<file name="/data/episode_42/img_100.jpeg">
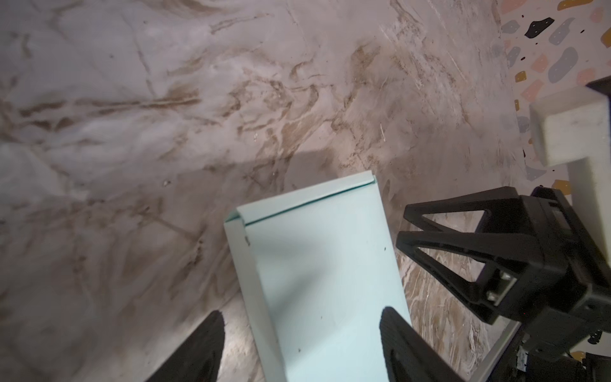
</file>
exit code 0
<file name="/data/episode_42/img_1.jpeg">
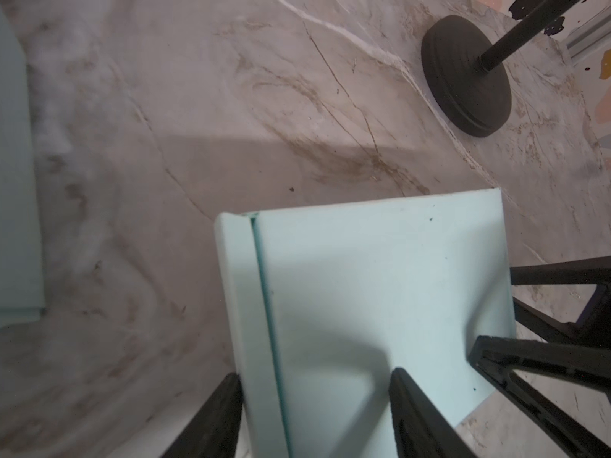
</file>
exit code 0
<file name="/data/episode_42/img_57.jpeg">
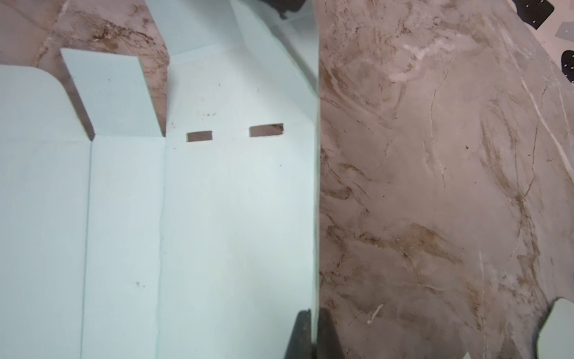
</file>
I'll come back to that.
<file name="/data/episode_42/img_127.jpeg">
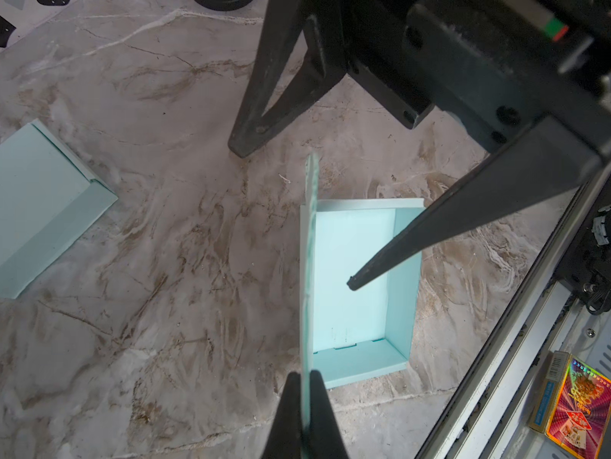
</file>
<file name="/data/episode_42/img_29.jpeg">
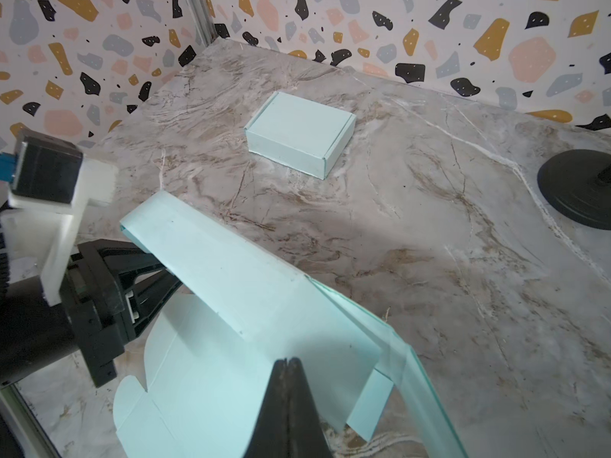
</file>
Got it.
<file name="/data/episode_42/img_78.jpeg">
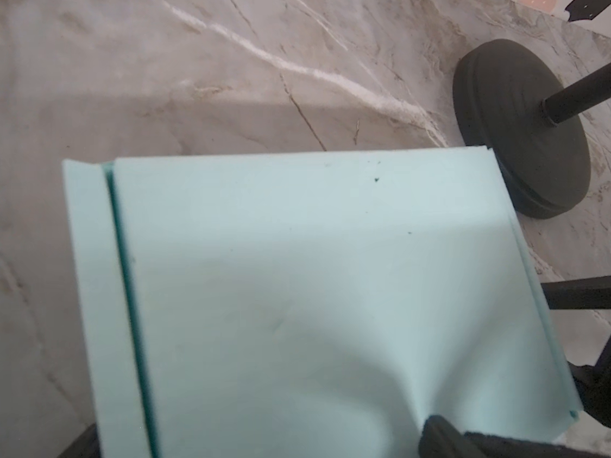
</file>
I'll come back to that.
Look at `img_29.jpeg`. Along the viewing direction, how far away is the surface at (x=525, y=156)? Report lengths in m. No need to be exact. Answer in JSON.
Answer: {"answer_m": 0.40}
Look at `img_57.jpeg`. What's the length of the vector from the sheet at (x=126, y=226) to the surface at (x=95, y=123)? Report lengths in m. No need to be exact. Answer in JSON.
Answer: {"answer_m": 0.06}
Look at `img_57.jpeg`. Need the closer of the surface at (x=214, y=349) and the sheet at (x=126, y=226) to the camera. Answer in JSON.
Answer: {"answer": "surface at (x=214, y=349)"}
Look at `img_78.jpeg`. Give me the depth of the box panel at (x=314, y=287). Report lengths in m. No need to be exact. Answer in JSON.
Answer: {"answer_m": 0.10}
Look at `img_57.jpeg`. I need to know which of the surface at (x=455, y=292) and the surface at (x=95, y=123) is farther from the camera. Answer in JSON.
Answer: {"answer": "surface at (x=455, y=292)"}
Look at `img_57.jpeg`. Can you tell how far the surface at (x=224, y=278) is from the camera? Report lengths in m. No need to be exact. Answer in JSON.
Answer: {"answer_m": 0.14}
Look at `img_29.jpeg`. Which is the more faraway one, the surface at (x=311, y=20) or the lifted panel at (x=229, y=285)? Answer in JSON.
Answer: {"answer": "surface at (x=311, y=20)"}
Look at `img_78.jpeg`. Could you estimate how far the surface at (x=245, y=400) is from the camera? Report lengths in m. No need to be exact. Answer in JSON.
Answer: {"answer_m": 0.08}
